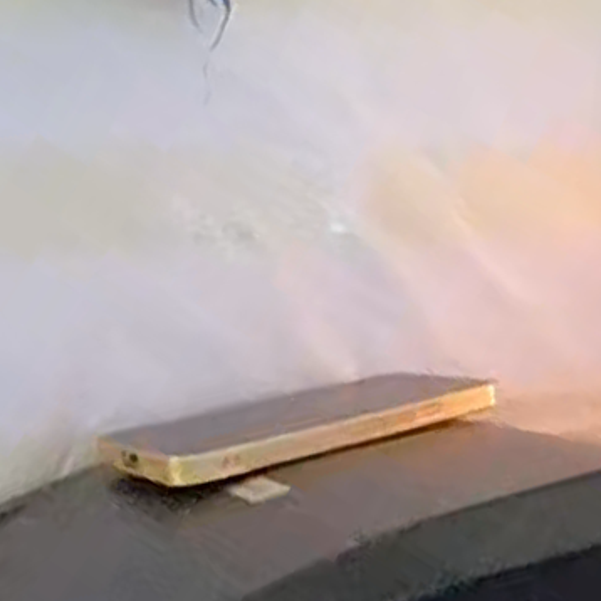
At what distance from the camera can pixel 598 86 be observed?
2.178 feet

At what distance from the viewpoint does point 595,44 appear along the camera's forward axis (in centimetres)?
65.8

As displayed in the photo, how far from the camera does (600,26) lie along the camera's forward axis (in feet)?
2.153

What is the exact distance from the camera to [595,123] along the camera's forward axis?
26.25 inches

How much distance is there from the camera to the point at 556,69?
0.653 meters

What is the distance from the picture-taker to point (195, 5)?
0.465 m

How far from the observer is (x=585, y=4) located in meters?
0.652

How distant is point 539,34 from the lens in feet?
2.120

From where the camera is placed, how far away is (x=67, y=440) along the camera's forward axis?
19.24 inches
